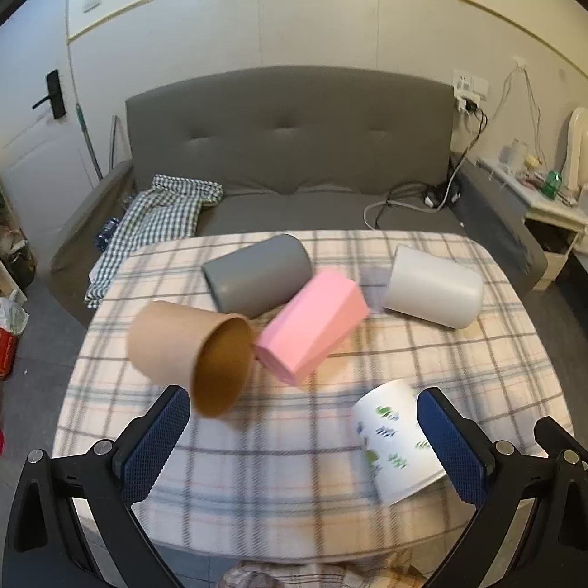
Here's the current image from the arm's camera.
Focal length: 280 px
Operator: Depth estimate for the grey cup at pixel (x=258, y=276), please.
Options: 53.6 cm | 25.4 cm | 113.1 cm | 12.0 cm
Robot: 25.4 cm
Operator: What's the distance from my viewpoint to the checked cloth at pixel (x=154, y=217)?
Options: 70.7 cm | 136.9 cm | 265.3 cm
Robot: 70.7 cm
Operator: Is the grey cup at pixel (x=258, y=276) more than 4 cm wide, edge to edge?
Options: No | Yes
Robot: Yes
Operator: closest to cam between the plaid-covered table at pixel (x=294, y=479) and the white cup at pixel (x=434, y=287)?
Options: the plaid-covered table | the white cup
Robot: the plaid-covered table
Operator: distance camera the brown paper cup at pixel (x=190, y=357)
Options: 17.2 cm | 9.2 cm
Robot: 17.2 cm
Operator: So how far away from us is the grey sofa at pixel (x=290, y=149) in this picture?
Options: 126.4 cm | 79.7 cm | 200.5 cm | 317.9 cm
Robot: 79.7 cm
